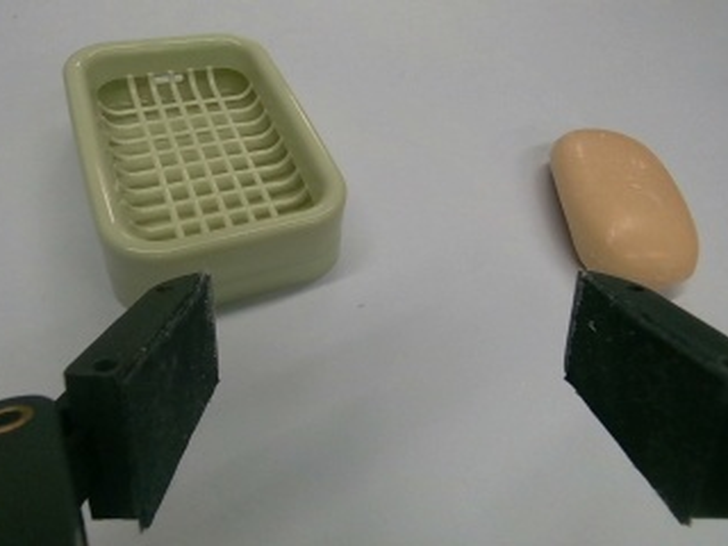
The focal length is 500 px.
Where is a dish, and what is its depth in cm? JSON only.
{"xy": [201, 160], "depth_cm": 19.3}
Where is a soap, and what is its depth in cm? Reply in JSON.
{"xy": [624, 203], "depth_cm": 20.5}
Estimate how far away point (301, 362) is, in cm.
16.6
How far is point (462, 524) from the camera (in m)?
0.142
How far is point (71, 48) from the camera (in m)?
0.253
